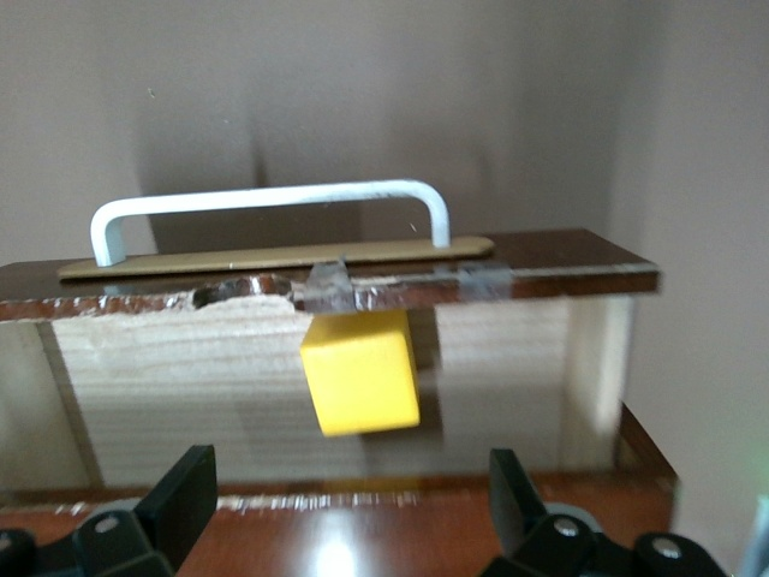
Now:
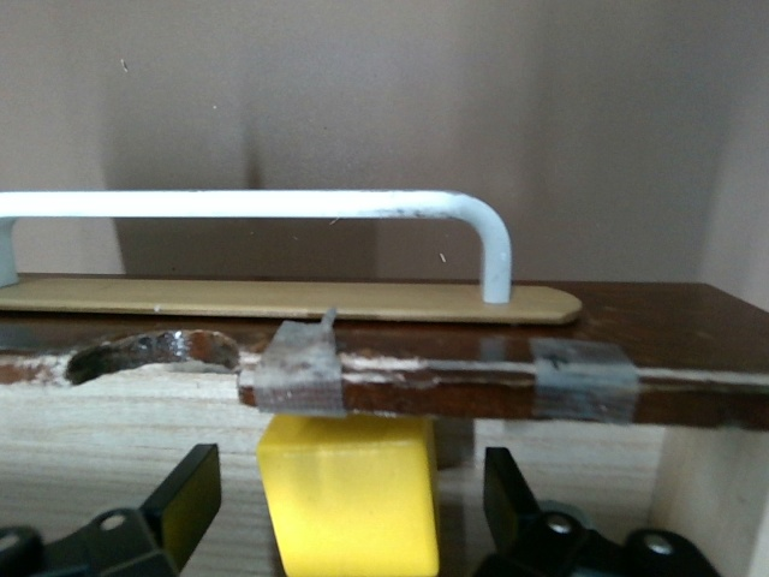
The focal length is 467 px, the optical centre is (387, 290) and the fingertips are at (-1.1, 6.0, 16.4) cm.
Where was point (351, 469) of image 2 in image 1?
[360, 352]
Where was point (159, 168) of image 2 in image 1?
[184, 172]
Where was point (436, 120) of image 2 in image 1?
[399, 123]
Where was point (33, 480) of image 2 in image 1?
[127, 407]
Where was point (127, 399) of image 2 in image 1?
[195, 341]
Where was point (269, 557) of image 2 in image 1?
[302, 449]
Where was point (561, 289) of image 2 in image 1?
[483, 236]
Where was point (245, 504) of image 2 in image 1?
[283, 410]
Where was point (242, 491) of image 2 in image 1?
[280, 401]
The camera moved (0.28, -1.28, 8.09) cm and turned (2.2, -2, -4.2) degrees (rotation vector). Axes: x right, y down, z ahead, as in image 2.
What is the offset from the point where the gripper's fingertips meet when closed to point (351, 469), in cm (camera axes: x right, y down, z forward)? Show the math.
Match in image 1: (360, 352)
Lens distortion: small
Without the rotation = (360, 352) rotated by (-2.2, 2, 4.2) degrees = (371, 369)
Disparity in y = 369 - 469 = -100 px
Pixels from centre = 369 - 290 = 79 px
Depth = (focal length × move down - pixels from centre × move ahead) / disparity = (467 × (-1.28) - 79 × 8.09) / (-100) = (-597.76 - 639.11) / (-100) = -1236.87 / (-100) = 12.4 cm
Right of the camera = (x - centre x) × depth / focal length = (351 - 387) × 12.4 / 467 = -1.0 cm
Down from the camera = (y - centre y) × depth / focal length = (469 - 290) × 12.4 / 467 = 4.8 cm
Offset = (right, down, depth) - fingertips = (-1.0, 4.8, 12.4) - (-1.1, 6.0, 16.4) = (0.1, -1.2, -4.0) cm
Between the fingers? maybe
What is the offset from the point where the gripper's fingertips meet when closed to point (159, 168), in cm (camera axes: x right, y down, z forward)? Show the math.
Match in image 1: (184, 172)
Lens distortion: small
Without the rotation = (184, 172) rotated by (-2.2, 2, 4.2) degrees = (213, 179)
Disparity in x = 213 - 159 = 54 px
Pixels from centre = 213 - 387 = -174 px
Depth = (focal length × move right - pixels from centre × move ahead) / disparity = (467 × 0.28 - (-174) × 8.09) / 54 = (130.76 - (-1407.66)) / 54 = 1538.42 / 54 = 28.5 cm
Right of the camera ≈ -14.1 cm
Down from the camera ≈ -7.5 cm
Offset = (right, down, depth) - fingertips = (-14.1, -7.5, 28.5) - (-1.1, 6.0, 16.4) = (-13.0, -13.5, 12.1) cm
Between the fingers? no
